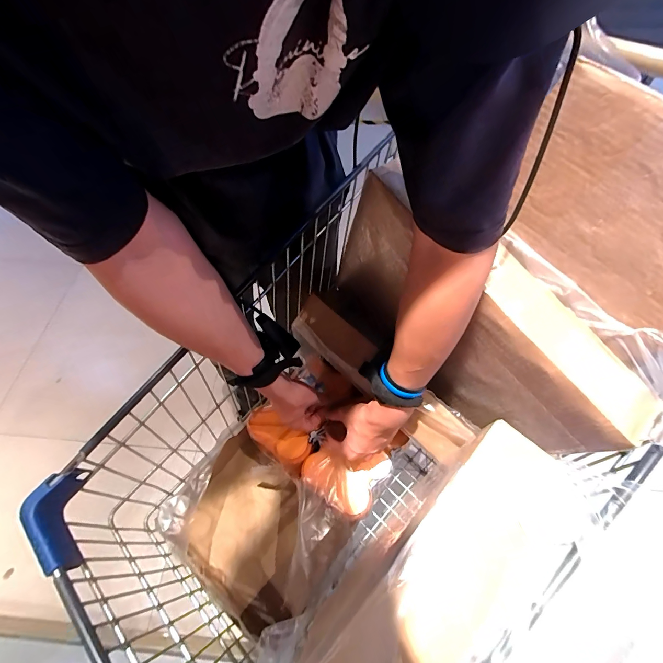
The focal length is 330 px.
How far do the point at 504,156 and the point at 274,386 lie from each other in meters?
0.357

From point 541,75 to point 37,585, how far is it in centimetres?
159.1

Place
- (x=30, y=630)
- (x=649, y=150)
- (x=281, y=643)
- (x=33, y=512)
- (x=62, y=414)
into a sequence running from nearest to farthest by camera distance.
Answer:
(x=649, y=150) → (x=33, y=512) → (x=281, y=643) → (x=30, y=630) → (x=62, y=414)

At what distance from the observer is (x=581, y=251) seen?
355 mm

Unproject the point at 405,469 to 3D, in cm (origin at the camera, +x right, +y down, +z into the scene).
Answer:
(14.9, 27.7, 67.1)

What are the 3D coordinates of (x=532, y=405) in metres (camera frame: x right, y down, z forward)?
(0.233, 0.086, 0.387)

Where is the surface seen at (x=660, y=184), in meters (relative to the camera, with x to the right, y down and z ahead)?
(0.295, -0.132, 0.300)

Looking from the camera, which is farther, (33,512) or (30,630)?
(30,630)

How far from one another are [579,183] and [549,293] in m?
0.115

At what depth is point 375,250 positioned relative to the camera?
1.545 ft

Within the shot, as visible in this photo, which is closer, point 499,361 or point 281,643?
point 499,361

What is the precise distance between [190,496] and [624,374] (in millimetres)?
597

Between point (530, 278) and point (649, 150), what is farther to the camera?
point (530, 278)

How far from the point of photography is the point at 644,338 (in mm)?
347

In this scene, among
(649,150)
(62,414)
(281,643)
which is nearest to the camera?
(649,150)

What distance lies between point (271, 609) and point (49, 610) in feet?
2.967

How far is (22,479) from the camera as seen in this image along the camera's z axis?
118.2 centimetres

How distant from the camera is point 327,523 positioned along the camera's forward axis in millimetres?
502

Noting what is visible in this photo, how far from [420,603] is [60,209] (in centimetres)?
35.9

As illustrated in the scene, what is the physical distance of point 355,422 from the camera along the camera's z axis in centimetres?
48.2

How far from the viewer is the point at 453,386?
0.498m

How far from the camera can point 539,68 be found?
0.188 metres

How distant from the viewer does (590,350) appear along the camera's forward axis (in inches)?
14.14
